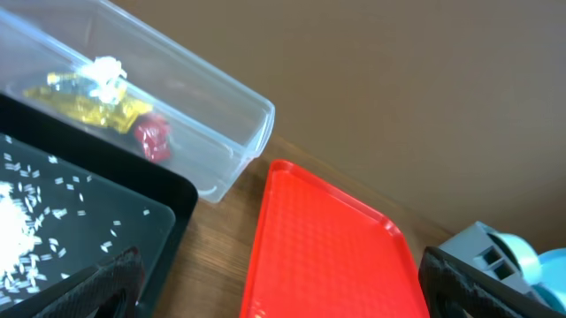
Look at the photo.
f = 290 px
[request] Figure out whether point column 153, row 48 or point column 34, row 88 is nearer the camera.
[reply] point column 34, row 88
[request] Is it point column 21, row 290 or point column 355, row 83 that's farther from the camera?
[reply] point column 355, row 83
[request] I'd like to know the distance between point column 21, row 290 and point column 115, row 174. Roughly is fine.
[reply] 5 inches
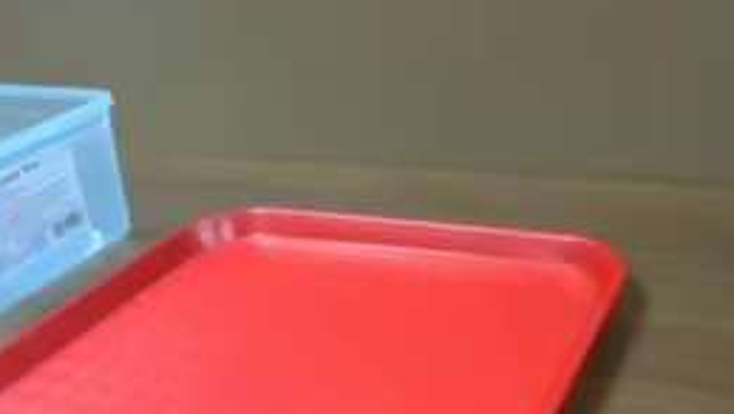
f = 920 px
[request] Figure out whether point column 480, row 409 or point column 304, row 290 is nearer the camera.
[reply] point column 480, row 409
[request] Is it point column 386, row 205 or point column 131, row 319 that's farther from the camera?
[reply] point column 386, row 205
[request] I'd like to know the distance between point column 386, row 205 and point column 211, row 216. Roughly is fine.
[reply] 5 inches
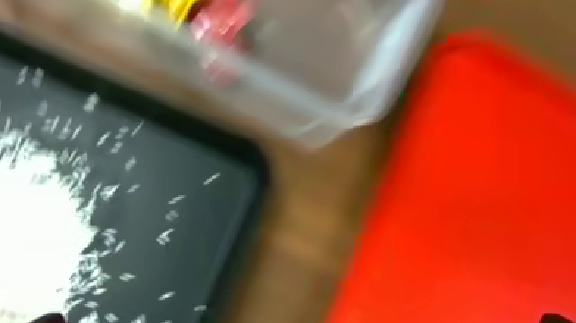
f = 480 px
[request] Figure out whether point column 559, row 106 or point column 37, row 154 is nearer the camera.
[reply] point column 37, row 154
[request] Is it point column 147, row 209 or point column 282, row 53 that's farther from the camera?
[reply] point column 282, row 53
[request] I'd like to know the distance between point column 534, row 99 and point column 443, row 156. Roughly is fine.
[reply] 5 inches
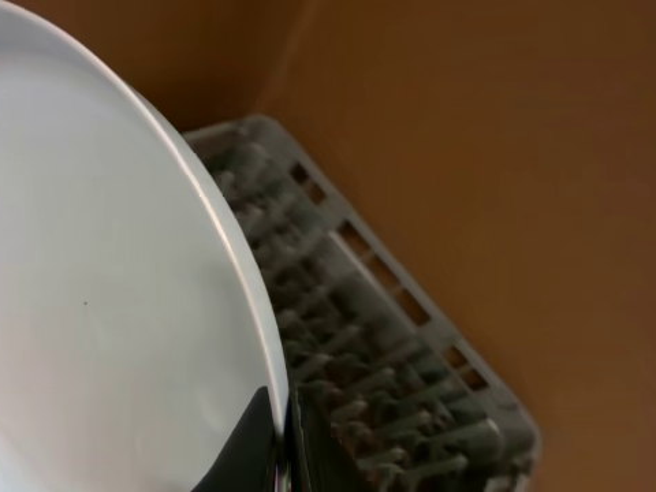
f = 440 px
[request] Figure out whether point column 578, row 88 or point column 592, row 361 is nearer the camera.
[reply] point column 578, row 88
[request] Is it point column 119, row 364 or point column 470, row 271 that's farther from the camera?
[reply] point column 470, row 271
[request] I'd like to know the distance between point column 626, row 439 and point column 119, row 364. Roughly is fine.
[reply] 20 inches
